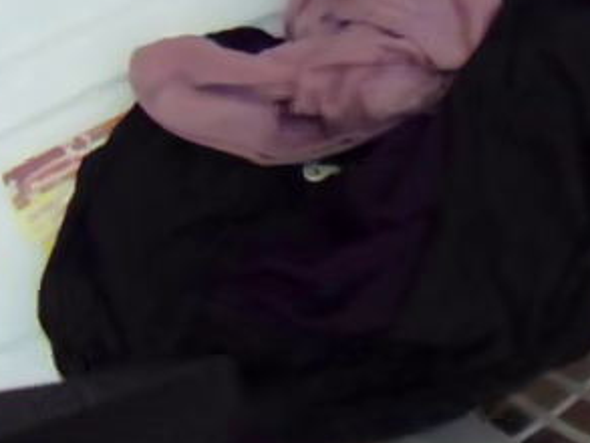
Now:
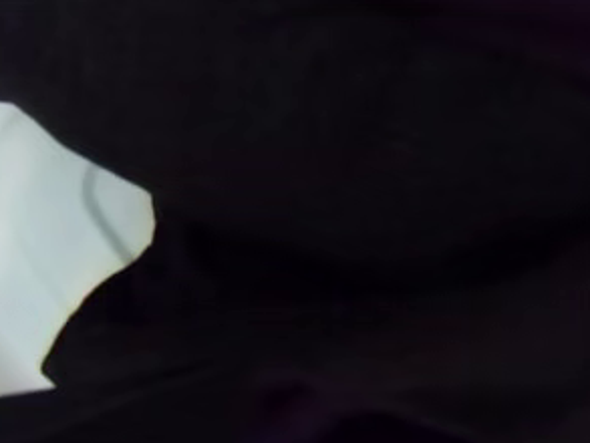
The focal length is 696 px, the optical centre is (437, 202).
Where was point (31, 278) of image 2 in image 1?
out of view
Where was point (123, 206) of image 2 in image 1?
out of view
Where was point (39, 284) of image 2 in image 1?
out of view
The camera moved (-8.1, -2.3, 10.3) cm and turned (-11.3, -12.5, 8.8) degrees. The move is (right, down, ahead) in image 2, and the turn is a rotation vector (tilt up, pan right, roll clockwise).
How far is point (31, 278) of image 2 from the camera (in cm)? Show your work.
Match in image 1: out of view, so can't triangulate
Estimated depth ≈ 26.7 cm
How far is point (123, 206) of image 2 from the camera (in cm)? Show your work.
Match in image 1: out of view, so can't triangulate
Estimated depth ≈ 27.2 cm
